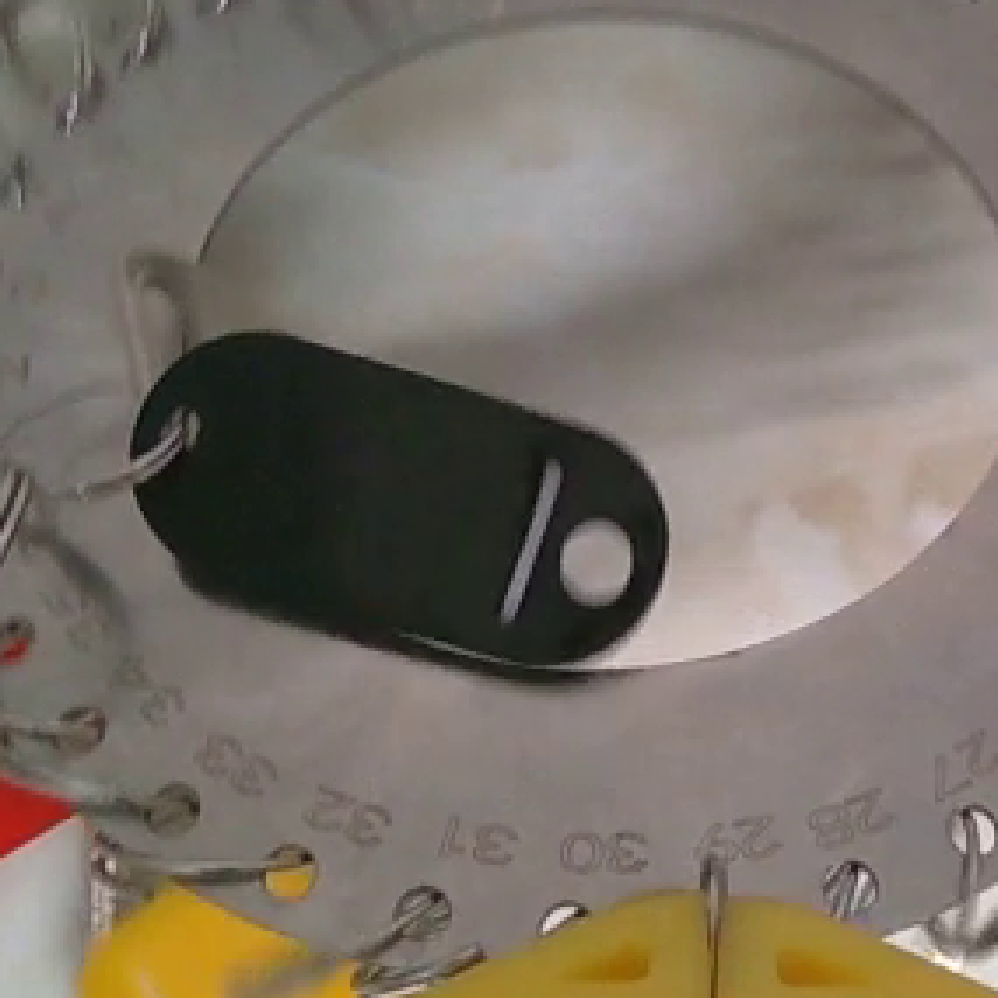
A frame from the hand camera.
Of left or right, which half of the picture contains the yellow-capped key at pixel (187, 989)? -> left
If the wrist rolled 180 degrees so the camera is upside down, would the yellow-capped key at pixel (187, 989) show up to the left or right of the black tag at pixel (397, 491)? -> right
